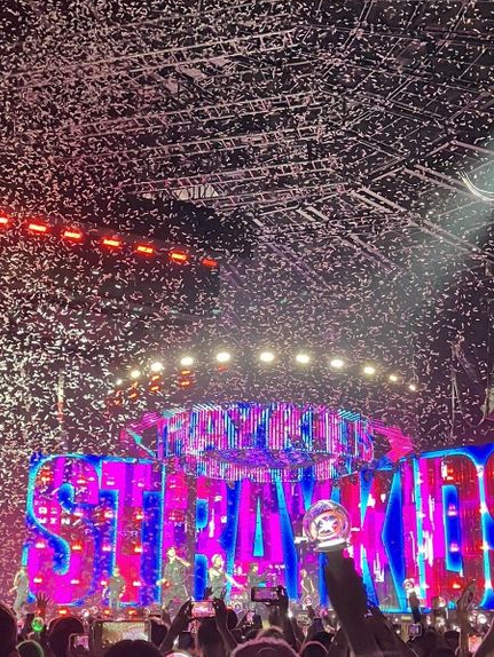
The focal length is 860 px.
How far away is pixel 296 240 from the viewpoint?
17886mm

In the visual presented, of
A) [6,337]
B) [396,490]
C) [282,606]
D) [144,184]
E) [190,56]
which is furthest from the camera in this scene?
[396,490]

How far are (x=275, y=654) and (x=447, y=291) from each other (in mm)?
15751

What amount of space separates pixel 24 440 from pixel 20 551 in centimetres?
358

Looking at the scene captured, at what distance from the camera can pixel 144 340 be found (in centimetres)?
2310

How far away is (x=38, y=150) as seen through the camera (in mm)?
13920

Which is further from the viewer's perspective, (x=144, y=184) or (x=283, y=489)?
(x=283, y=489)

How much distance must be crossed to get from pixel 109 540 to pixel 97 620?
21.7 meters

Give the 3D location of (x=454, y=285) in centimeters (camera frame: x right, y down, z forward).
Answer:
(454, -94, 1925)

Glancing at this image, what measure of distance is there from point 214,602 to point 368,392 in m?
19.0

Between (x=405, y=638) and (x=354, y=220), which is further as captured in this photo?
(x=354, y=220)

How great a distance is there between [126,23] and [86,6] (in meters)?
0.56

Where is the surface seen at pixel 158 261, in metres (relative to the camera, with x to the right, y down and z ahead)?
(-1.57, -1.19, 15.29)

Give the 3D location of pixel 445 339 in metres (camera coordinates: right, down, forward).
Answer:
(4.87, 0.27, 21.58)

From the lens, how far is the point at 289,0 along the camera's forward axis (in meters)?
10.4

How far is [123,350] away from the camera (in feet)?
80.2

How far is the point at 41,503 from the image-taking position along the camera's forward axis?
26727 millimetres

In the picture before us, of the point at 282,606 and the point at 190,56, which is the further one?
the point at 190,56

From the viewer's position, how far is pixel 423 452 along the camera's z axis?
2525cm

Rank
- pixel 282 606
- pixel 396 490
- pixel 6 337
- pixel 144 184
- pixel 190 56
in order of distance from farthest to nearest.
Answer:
pixel 396 490 > pixel 6 337 > pixel 144 184 > pixel 190 56 > pixel 282 606

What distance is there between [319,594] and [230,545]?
3359 millimetres

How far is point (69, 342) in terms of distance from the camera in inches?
916

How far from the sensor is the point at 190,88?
12264 millimetres
